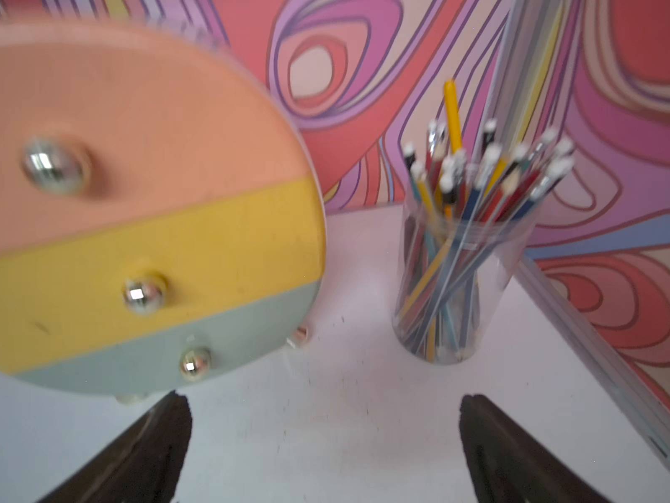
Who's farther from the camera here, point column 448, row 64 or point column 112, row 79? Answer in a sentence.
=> That's point column 448, row 64.
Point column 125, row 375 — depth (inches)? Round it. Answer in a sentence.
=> It's 8 inches away.
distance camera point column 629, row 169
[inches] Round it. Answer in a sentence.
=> It's roughly 10 inches from the lens.
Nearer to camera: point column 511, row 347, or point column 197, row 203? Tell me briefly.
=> point column 197, row 203
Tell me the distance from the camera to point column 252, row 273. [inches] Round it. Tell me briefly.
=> Roughly 8 inches from the viewpoint.
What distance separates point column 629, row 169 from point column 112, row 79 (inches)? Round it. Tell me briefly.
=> 15 inches
